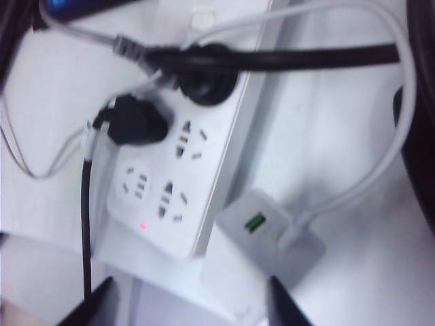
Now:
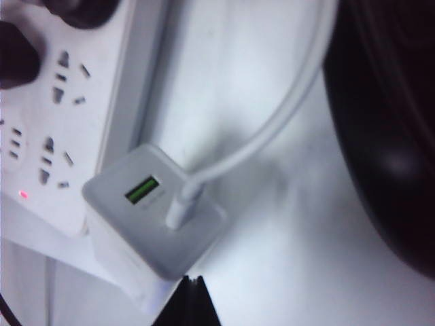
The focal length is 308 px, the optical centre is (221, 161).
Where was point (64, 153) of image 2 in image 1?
[181, 194]
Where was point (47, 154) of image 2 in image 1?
[166, 195]
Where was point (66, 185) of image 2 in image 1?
[180, 218]
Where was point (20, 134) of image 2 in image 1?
[145, 180]
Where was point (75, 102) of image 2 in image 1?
[193, 156]
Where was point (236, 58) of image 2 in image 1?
[319, 124]
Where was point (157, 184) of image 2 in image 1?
[264, 219]
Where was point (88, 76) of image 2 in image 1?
[205, 138]
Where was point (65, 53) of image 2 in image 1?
[188, 122]
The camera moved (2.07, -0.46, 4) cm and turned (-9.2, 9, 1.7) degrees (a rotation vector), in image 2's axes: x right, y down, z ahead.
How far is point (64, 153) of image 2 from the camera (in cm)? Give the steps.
Match in image 1: (181, 194)
Lens distortion: small
Without the rotation = (181, 194) rotated by (9.2, -9, -1.7) degrees = (131, 147)
Parallax in x = 131 - 64 = 67 px
Pixels from centre = 131 - 221 = -90 px
Depth = (focal length * move right - pixels from centre * move ahead) / parallax = (308 * 2.07 - (-90) * 4) / 67 = (637.56 - (-360)) / 67 = 997.56 / 67 = 14.9 cm
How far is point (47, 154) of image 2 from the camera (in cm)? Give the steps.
Match in image 1: (166, 195)
Lens distortion: small
Without the rotation = (166, 195) rotated by (9.2, -9, -1.7) degrees = (115, 148)
Parallax in x = 115 - 47 = 68 px
Pixels from centre = 115 - 221 = -106 px
Depth = (focal length * move right - pixels from centre * move ahead) / parallax = (308 * 2.07 - (-106) * 4) / 68 = (637.56 - (-424)) / 68 = 1061.56 / 68 = 15.6 cm
